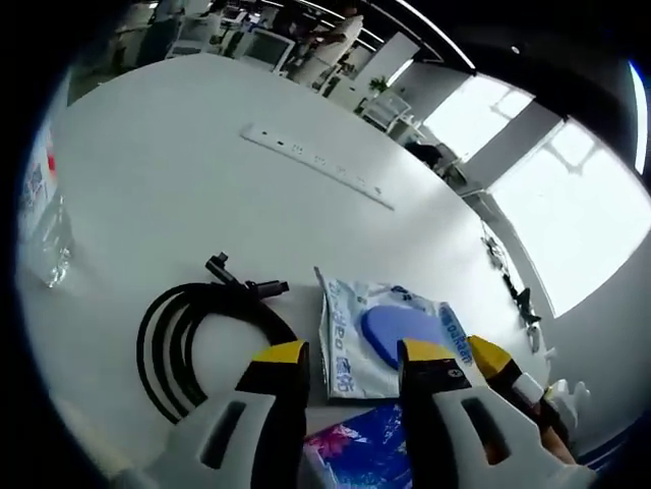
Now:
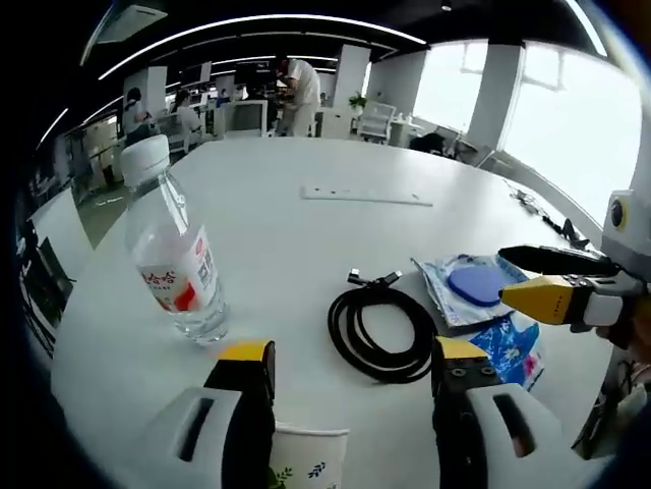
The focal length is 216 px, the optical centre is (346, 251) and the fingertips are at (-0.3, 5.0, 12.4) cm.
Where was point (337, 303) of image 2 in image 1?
[173, 294]
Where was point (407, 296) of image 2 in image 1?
[283, 324]
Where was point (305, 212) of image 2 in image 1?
[234, 154]
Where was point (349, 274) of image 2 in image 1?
[212, 257]
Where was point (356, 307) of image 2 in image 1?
[198, 310]
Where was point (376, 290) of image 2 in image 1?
[236, 297]
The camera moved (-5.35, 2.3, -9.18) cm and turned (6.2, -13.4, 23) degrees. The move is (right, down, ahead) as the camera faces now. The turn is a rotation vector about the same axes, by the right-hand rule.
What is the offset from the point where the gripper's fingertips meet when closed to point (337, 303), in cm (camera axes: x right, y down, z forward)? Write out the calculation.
Same point in image 1: (173, 294)
Lens distortion: too large to triangulate
Depth ≈ 21.1 cm
Right of the camera ≈ -1.0 cm
Down from the camera ≈ 5.2 cm
From the fingertips = (right, down, depth) − fingertips = (-1.0, 5.2, 21.1) − (-0.3, 5.0, 12.4) = (-0.7, 0.2, 8.7) cm
Between the fingers? no
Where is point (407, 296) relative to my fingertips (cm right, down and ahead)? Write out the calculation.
Same point in image 1: (283, 324)
Lens distortion: small
With the camera's turn undone = (283, 324) rotated by (-6.2, 13.4, -23) degrees = (371, 358)
Disparity in y = 358 − 296 = 62 px
Pixels from centre = 358 − 251 = 107 px
Depth = (focal length × move down − pixels from centre × move ahead) ÷ disparity = (216 × 2.3 − 107 × (-9.18)) ÷ 62 = (496.8 − (-982.26)) ÷ 62 = 1479.06 ÷ 62 = 23.9 cm
Right of the camera ≈ 7.0 cm
Down from the camera ≈ 5.3 cm
From the fingertips = (right, down, depth) − fingertips = (7.0, 5.3, 23.9) − (-0.3, 5.0, 12.4) = (7.3, 0.3, 11.5) cm
Between the fingers? no
